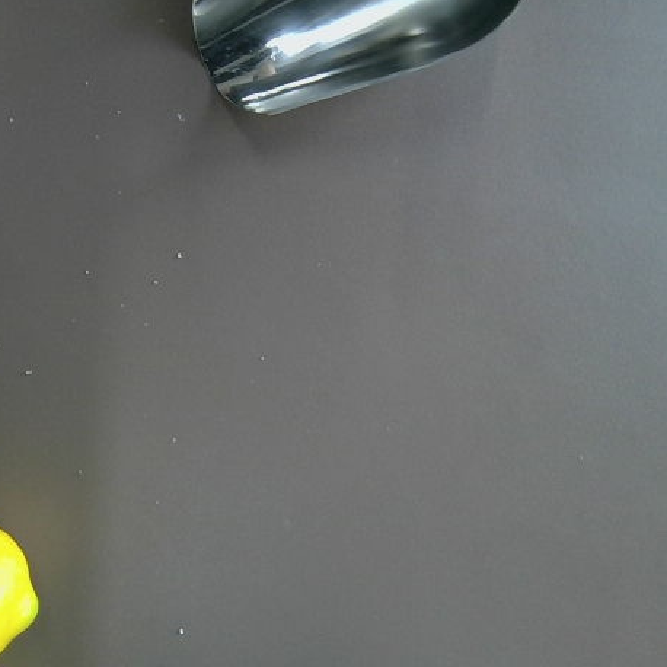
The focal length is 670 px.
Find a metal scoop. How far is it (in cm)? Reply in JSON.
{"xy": [287, 37], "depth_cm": 29.1}
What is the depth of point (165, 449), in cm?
32.4
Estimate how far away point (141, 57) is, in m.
0.308
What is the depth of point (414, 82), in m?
0.316
